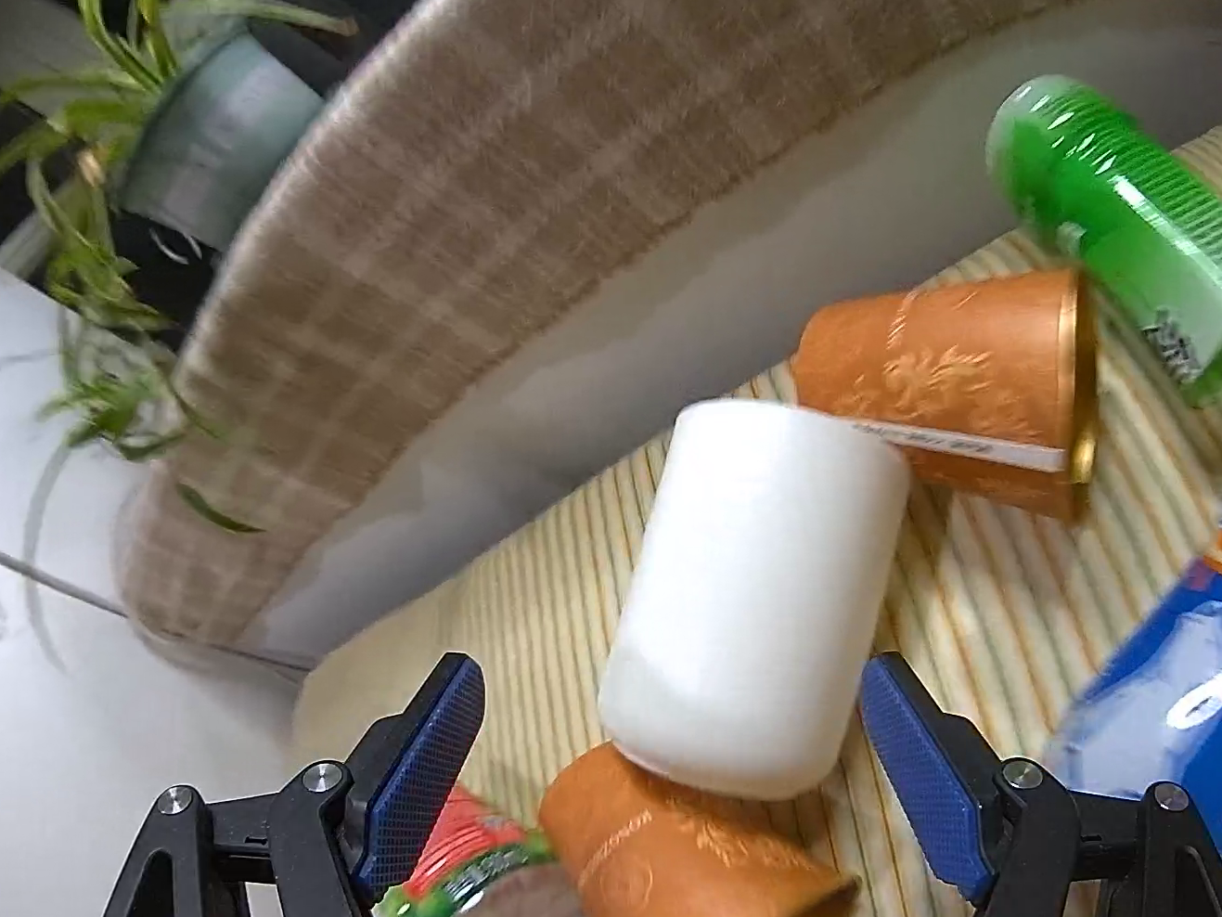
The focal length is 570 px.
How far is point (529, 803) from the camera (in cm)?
22.9
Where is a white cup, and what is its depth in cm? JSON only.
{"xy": [768, 544], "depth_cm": 13.3}
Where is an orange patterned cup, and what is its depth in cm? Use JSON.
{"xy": [701, 904], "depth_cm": 11.3}
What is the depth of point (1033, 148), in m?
0.134
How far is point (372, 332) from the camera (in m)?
0.217
